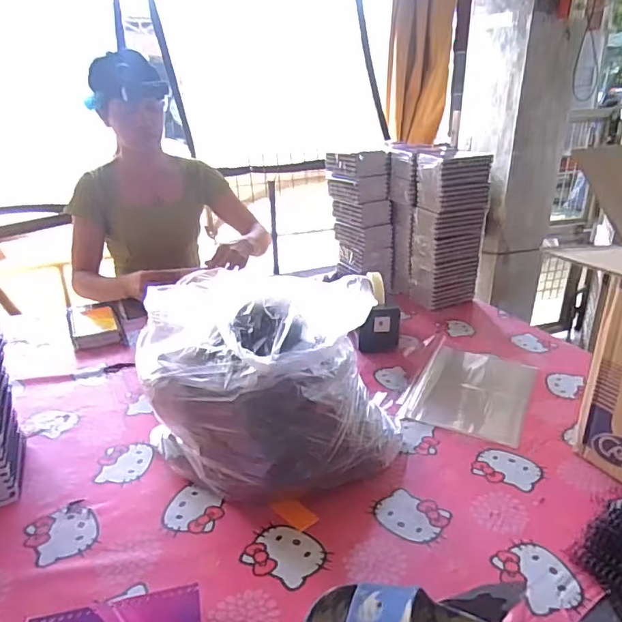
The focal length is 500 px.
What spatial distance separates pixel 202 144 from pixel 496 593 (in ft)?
5.528

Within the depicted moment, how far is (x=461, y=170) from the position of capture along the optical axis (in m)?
1.041

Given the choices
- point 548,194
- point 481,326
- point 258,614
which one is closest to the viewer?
point 258,614

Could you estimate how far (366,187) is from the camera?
115.1 centimetres

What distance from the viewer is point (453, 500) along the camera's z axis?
61.9 cm

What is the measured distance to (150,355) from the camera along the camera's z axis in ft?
2.078

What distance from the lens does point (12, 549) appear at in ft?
1.825

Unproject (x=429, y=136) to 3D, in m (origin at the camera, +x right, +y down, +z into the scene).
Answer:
(0.571, -0.845, 2.431)

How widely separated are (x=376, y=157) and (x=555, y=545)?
0.851 meters

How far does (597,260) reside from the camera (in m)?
0.484

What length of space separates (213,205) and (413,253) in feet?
2.065

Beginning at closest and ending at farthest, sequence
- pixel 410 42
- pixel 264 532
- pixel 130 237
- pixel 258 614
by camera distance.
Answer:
pixel 258 614, pixel 264 532, pixel 130 237, pixel 410 42

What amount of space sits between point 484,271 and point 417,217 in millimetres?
1087

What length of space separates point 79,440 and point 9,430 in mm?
119

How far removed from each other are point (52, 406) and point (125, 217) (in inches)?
27.80

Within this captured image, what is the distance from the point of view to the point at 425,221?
3.655 ft

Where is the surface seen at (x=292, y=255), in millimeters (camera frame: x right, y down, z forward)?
(-74, -228, 2064)

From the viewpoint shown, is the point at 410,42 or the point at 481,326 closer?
the point at 481,326

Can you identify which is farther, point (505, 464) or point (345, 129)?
point (345, 129)

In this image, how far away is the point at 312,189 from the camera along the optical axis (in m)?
2.029

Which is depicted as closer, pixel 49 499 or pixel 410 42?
pixel 49 499

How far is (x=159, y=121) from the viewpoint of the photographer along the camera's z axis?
4.197 ft

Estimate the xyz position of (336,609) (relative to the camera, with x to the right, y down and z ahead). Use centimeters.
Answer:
(2.4, 28.1, 47.4)
